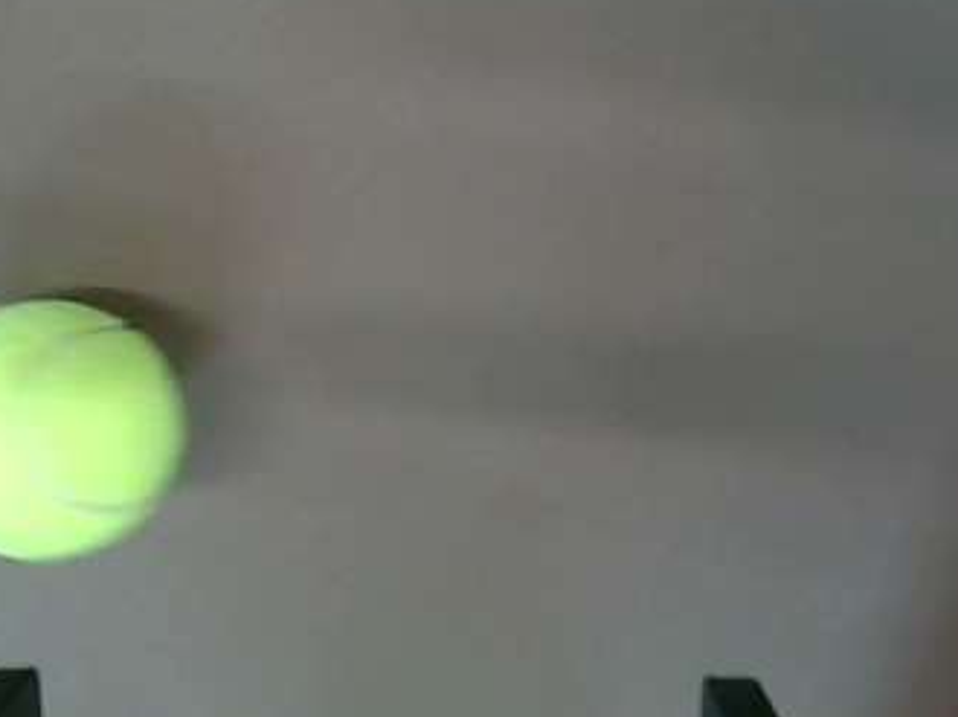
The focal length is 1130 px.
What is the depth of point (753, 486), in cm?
35.1
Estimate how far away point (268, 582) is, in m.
0.370
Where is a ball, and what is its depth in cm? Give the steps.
Location: (44, 428)
Endpoints: (43, 300), (43, 561)
Size in the image = 561 - 300 = 261 px
Actual size ≈ 6.7 cm
Depth = focal length · actual size / size in the image = 1130 · 6.7 / 261 = 29.0 cm
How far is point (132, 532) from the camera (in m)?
0.358
